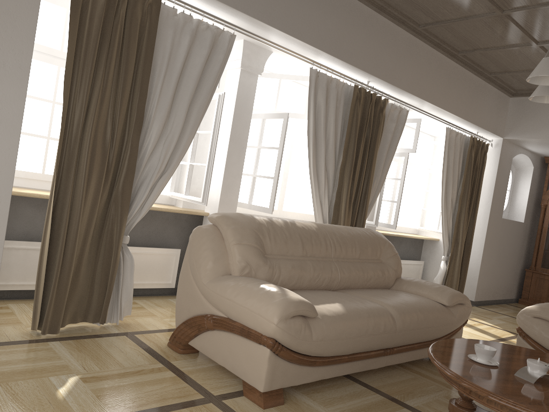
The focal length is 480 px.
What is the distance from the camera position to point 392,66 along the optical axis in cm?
461

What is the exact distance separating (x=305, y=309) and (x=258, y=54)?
252 centimetres

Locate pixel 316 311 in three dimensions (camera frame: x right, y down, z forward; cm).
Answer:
(22, 57, 255)

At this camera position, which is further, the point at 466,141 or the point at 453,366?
the point at 466,141

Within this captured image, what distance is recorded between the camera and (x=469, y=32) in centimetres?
459

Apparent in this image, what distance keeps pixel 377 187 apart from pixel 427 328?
6.75ft

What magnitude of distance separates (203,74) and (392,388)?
2.50 meters

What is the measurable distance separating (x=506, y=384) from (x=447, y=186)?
4168 millimetres

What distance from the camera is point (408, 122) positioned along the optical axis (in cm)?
575

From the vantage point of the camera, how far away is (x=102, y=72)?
9.46ft

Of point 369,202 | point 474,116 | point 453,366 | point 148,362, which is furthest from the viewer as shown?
point 474,116

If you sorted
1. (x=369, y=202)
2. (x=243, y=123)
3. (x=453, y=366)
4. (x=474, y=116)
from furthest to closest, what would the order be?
(x=474, y=116) → (x=369, y=202) → (x=243, y=123) → (x=453, y=366)

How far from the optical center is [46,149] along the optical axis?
3584 millimetres

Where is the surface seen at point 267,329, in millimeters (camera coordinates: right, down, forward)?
(-36, 610, 2356)

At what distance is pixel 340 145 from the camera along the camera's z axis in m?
4.53

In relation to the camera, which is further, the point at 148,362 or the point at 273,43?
the point at 273,43

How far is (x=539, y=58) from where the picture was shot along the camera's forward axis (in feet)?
16.3

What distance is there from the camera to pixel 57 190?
2876mm

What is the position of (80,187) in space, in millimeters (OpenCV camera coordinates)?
(-1176, -112, 2878)

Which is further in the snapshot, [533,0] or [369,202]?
[369,202]

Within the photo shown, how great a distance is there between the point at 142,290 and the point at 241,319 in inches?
74.9

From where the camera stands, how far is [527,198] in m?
7.26

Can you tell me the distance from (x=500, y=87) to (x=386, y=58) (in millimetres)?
2349
